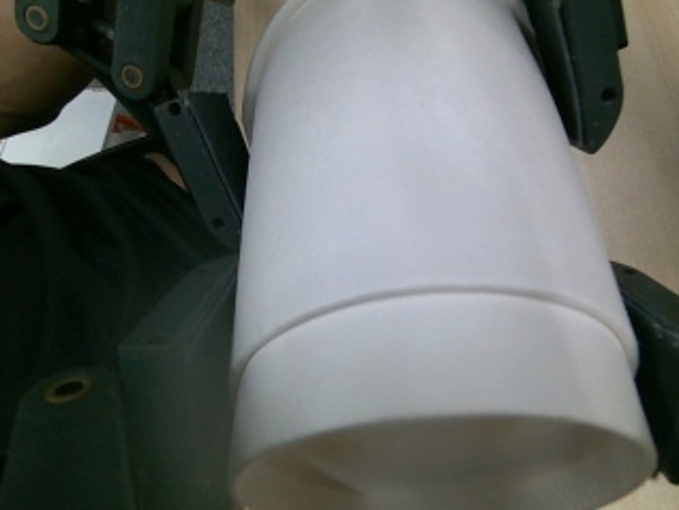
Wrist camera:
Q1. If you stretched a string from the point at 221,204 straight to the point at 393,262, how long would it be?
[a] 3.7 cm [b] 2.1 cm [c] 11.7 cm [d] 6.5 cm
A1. [d]

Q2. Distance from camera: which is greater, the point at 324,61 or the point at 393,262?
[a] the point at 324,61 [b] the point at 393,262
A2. [a]

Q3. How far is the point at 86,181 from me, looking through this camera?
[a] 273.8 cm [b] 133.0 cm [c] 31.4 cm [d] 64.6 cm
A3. [c]

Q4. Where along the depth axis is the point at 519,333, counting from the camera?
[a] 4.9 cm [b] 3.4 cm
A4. [a]

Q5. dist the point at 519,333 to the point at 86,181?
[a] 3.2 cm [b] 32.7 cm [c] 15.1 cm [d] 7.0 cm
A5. [b]

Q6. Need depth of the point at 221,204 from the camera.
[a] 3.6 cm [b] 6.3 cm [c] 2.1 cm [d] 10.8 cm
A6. [d]

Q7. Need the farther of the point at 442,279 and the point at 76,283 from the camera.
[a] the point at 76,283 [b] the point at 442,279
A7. [a]

